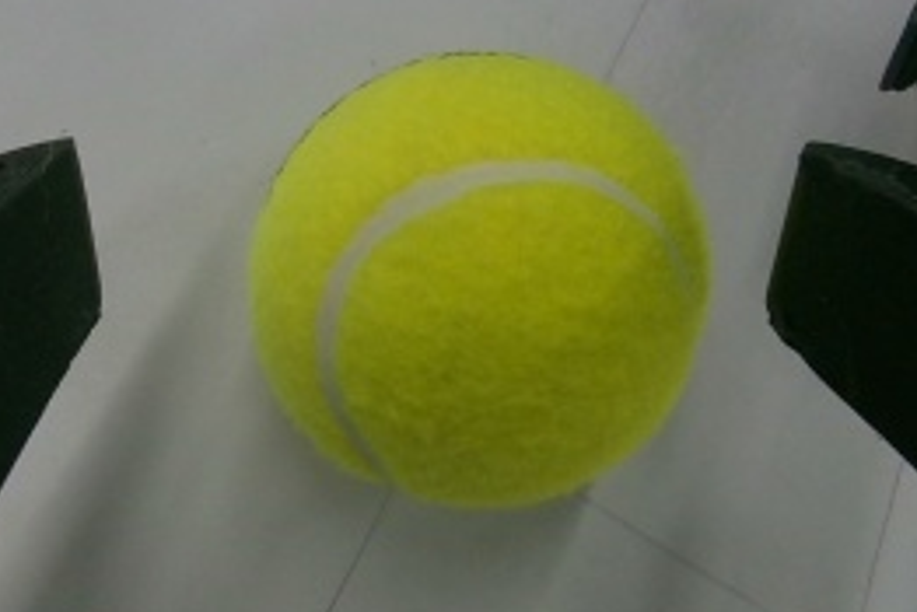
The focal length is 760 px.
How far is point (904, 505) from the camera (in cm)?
15.6
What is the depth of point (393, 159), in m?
0.089
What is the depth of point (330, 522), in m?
0.132
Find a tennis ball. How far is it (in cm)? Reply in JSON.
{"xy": [481, 260], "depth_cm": 8.5}
